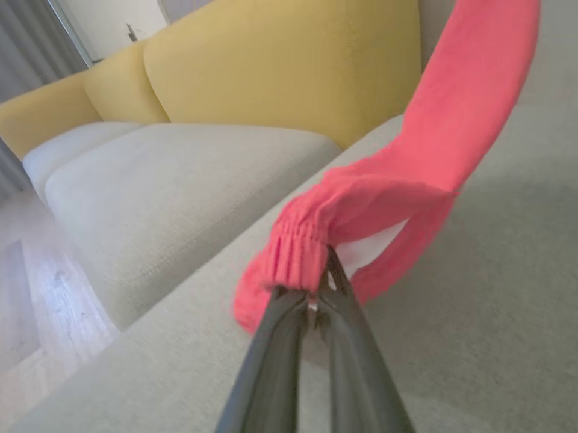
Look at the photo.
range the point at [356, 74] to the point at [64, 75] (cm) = 317.7
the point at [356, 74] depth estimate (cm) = 63.5
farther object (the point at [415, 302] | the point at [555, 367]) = point at [415, 302]
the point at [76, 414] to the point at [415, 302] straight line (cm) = 29.0
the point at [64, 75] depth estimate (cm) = 276.0
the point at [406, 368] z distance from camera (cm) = 17.8
